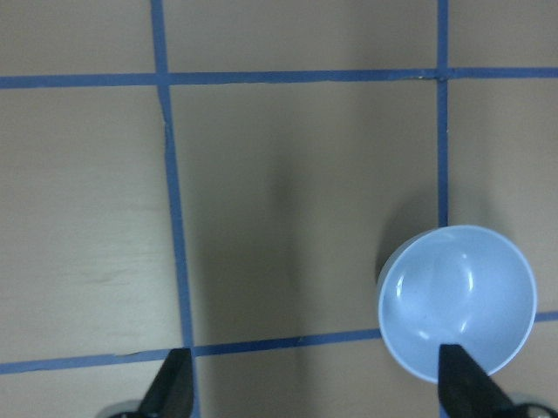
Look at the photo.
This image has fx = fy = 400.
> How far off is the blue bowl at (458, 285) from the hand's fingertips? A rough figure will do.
The fingertips are 0.26 metres from the blue bowl at (458, 285).
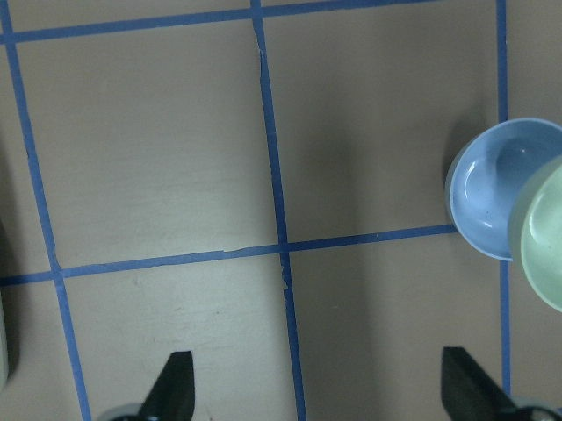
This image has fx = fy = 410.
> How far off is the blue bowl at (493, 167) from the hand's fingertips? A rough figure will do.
The fingertips are 0.35 metres from the blue bowl at (493, 167).
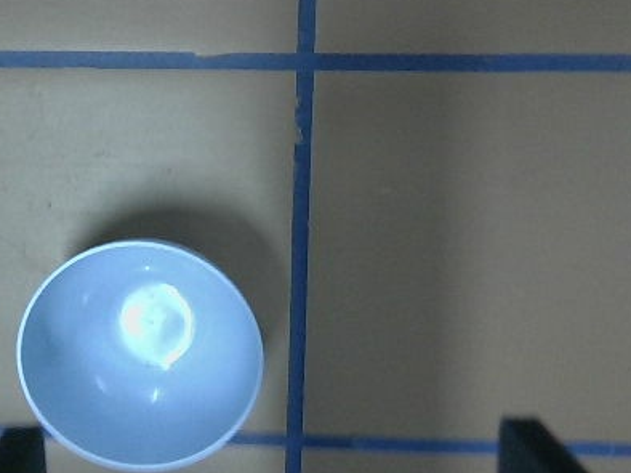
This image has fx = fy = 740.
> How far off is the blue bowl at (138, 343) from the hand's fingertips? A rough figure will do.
The fingertips are 0.29 metres from the blue bowl at (138, 343).
